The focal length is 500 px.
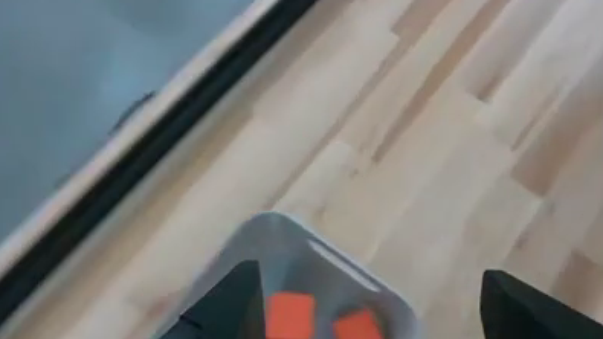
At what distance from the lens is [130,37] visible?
4.876ft

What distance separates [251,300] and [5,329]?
38.1 cm

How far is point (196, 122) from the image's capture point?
438 mm

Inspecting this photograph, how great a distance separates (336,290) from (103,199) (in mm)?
197

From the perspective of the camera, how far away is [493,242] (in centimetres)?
40.1

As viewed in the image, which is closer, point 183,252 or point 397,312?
point 397,312

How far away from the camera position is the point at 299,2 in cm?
47.2

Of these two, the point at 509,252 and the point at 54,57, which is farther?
the point at 54,57

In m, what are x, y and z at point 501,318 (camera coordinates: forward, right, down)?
(0.087, 0.038, 0.028)

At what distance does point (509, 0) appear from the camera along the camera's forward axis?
1.596 ft

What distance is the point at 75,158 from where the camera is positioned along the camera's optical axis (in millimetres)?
1361

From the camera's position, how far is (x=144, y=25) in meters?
1.500

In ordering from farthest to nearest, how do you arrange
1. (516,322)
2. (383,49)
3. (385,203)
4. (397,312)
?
(383,49), (385,203), (397,312), (516,322)

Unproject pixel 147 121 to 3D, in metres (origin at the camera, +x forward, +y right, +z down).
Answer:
(0.428, -0.124, -0.038)

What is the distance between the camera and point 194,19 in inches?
59.34

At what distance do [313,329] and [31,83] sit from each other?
4.352 ft

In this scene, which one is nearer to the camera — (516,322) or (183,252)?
(516,322)

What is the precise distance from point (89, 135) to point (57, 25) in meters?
0.351

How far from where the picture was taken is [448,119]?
44.1 cm

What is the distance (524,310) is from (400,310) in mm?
257

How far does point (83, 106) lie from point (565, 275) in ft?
4.333

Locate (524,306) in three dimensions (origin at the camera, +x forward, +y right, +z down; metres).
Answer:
(0.079, 0.038, 0.023)

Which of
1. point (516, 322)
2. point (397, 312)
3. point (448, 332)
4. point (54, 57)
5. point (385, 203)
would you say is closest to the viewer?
point (516, 322)
